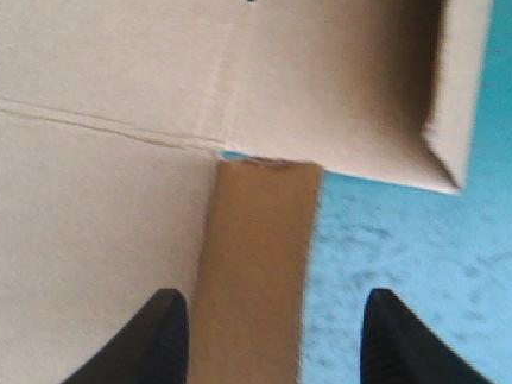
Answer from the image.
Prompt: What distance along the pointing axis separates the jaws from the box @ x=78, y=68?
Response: Around 10.7 centimetres to go.

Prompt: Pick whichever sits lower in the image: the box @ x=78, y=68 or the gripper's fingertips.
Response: In the image, the gripper's fingertips appear lower than the box @ x=78, y=68.

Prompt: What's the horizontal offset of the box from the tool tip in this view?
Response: 6.8 centimetres left, approximately.

